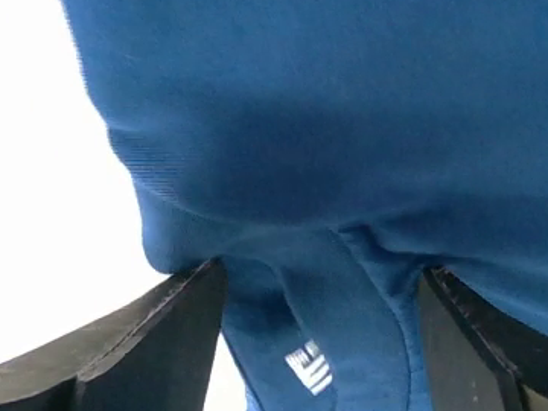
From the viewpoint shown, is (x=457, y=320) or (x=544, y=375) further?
(x=457, y=320)

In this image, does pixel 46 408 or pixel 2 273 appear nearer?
pixel 46 408

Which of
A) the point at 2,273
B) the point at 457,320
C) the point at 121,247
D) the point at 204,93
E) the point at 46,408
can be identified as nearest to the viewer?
the point at 46,408

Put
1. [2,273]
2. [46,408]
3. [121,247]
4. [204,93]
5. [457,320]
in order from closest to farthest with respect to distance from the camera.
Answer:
[46,408] → [457,320] → [204,93] → [121,247] → [2,273]

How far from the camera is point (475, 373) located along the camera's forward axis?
87 millimetres

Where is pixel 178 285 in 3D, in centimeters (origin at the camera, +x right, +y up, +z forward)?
(-1.9, -1.6, 12.5)

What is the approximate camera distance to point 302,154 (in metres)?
0.125

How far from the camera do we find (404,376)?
0.147m

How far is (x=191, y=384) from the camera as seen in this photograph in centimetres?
12.4

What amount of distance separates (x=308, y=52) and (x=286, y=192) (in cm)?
3.0

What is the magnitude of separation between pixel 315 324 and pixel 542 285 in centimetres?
5.4

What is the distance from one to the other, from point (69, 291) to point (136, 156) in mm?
77

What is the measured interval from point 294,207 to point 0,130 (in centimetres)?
8.2

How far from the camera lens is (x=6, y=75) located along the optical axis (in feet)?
0.485

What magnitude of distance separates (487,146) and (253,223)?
5.3 centimetres

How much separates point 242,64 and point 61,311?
0.117 metres

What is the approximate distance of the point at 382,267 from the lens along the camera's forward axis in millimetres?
138

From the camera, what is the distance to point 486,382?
81mm

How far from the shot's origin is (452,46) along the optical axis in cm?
11.1

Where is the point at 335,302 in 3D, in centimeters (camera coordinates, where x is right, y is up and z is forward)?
(1.5, -2.3, 14.1)

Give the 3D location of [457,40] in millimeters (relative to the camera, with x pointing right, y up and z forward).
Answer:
(35, 31, 110)

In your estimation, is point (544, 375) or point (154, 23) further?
point (154, 23)

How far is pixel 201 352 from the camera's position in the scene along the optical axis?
0.436 ft
